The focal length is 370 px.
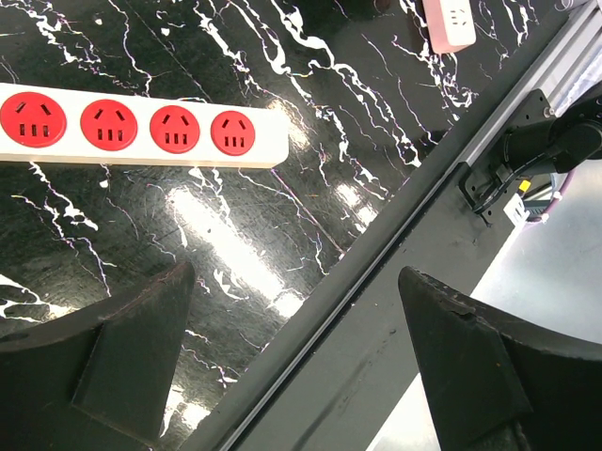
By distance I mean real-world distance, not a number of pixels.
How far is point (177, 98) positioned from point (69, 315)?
0.26 meters

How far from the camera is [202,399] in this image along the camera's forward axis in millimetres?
315

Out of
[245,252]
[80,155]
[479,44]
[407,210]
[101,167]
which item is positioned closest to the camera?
[80,155]

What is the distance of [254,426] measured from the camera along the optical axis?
0.33 m

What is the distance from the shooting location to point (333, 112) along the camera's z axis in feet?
1.21

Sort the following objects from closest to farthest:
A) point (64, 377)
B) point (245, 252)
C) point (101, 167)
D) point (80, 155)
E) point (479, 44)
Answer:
point (64, 377) → point (80, 155) → point (101, 167) → point (245, 252) → point (479, 44)

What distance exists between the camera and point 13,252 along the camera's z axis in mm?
260

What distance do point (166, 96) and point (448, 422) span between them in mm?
302

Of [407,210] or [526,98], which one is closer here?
[407,210]

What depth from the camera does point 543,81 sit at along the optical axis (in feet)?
1.66

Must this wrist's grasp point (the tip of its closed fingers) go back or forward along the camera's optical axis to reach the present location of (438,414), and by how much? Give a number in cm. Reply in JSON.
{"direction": "back", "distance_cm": 4.0}

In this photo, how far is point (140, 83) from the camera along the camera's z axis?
0.29 m

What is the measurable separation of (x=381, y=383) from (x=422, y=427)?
8.9cm

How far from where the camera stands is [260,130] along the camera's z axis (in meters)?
0.30

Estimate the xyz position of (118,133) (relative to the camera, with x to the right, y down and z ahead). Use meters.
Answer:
(-0.132, -0.068, 0.260)

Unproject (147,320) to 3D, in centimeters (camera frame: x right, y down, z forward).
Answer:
(-4.4, 2.6, 10.4)

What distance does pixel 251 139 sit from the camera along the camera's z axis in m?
0.30

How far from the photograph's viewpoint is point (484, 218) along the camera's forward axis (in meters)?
0.45

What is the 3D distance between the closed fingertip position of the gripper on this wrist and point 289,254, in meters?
0.20

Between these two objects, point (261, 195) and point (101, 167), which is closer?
point (101, 167)

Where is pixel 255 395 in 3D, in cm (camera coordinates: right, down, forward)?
(-4.4, 15.5, 34.1)

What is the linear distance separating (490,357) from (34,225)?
0.992ft

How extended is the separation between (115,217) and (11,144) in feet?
0.27

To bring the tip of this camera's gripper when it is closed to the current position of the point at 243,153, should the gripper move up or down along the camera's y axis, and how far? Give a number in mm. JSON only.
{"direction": "up", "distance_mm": 81}

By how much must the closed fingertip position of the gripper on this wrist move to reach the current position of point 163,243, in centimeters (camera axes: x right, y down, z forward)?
(-11.3, -0.7, 15.3)

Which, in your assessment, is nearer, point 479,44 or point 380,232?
point 380,232

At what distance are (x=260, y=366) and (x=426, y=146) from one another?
0.978 ft
